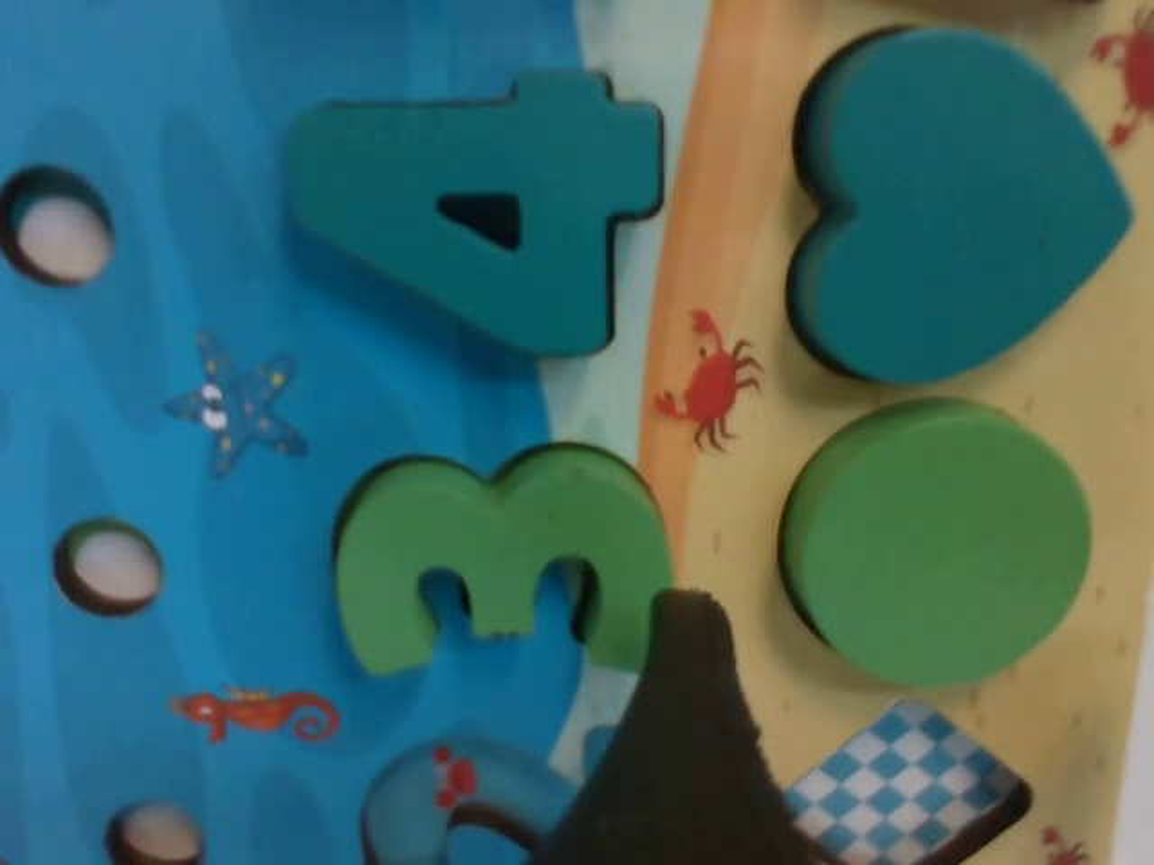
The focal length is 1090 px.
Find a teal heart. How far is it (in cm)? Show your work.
Pixel: (970, 197)
Endpoints: (819, 74), (1027, 335)
Size in the image = √((1027 - 819)² + (335 - 74)²) = 334 px
Physical size ≈ 3.7 cm
Depth = focal length × physical size / size in the image = 1090 × 3.7 / 334 = 12.1 cm
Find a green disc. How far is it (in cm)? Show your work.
Pixel: (934, 523)
Endpoints: (831, 645), (1037, 438)
Size in the image = √((1037 - 831)² + (645 - 438)²) = 292 px
Physical size ≈ 3.5 cm
Depth = focal length × physical size / size in the image = 1090 × 3.5 / 292 = 13.1 cm
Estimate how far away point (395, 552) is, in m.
0.13
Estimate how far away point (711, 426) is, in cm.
13.2
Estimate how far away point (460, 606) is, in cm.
13.8
